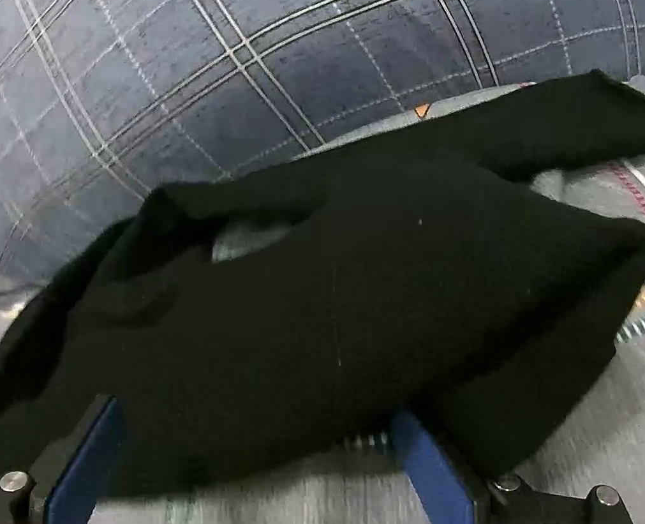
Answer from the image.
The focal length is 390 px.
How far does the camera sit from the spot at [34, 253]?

Roughly 38cm from the viewpoint.

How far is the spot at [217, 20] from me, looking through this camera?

Roughly 25cm from the viewpoint.

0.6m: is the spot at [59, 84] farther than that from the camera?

no

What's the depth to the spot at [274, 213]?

Close to 20cm.

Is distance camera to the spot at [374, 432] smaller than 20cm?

yes

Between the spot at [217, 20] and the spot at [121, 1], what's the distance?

approx 9cm

